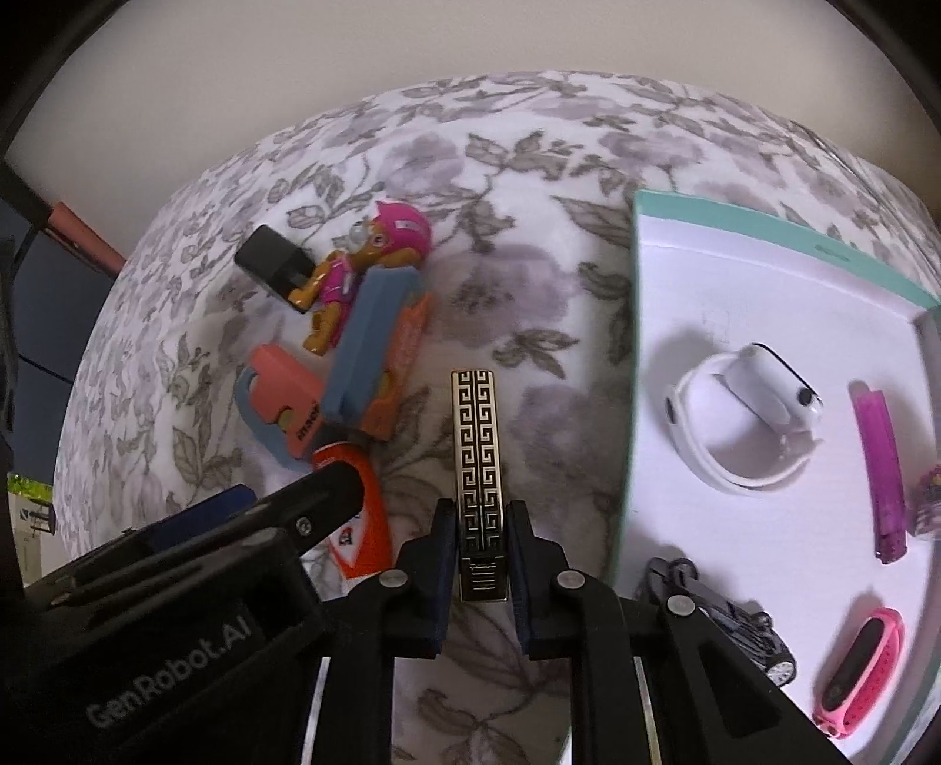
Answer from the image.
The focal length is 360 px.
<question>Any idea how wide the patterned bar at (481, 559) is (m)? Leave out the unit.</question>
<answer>0.014</answer>
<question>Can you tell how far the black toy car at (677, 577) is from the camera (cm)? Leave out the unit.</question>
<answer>9.4</answer>
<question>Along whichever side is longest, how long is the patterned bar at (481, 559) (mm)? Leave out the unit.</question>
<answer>80</answer>
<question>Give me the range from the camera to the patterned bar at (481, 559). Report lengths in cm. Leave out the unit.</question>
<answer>11.0</answer>
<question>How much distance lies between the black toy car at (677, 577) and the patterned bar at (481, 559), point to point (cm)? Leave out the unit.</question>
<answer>6.4</answer>
